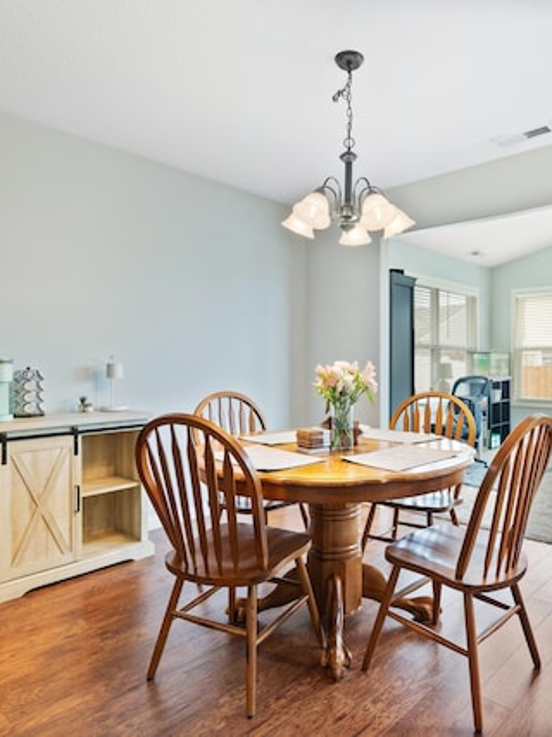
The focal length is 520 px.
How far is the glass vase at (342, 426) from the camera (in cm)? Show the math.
Edge pixels: (341, 401), (343, 451)
Real size ~ 22.3 cm
Size in pixels = sqrt((343 - 341)**2 + (451 - 401)**2) = 50 px
Depth = focal length * real size / size in pixels = 520 * 22.3 / 50 = 231.9 cm
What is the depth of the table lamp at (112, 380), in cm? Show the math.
Edge pixels: (114, 357), (114, 410)
Real size ~ 33.9 cm
Size in pixels = 410 - 357 = 53 px
Depth = focal length * real size / size in pixels = 520 * 33.9 / 53 = 332.6 cm
